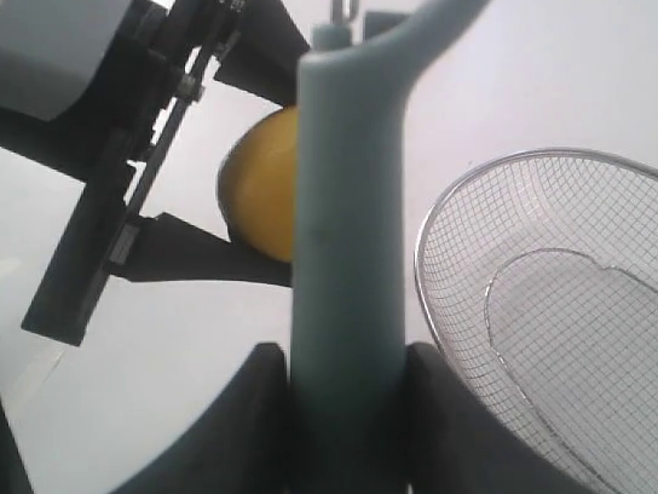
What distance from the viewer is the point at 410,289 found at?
0.452m

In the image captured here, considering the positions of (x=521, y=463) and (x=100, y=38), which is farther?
(x=100, y=38)

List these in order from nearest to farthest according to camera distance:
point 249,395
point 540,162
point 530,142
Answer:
point 249,395 < point 540,162 < point 530,142

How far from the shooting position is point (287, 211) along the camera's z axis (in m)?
0.208

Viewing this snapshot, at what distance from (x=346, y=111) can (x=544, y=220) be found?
15.48 inches

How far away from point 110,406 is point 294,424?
391 mm

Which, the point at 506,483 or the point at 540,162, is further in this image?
the point at 540,162

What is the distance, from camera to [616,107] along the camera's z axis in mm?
514

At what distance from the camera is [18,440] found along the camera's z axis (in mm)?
457

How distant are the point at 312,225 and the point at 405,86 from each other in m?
0.030

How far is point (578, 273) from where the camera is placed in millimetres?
437

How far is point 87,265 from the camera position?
205mm

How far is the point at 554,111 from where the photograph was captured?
522mm

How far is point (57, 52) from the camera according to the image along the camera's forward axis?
13.3 centimetres

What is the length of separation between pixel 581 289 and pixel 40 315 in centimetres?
35.9

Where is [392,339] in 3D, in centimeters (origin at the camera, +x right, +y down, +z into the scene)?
(1.1, 1.6, 10.6)

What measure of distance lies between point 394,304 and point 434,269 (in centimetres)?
35.4

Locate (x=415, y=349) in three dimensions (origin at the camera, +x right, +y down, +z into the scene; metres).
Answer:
(0.016, 0.019, 0.112)

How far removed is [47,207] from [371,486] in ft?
1.825

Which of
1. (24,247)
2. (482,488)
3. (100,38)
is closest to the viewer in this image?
(482,488)

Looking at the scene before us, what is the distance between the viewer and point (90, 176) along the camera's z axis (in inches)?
7.77

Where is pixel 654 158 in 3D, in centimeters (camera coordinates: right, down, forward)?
(26.3, -7.2, 47.9)

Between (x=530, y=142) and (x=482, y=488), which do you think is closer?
(x=482, y=488)
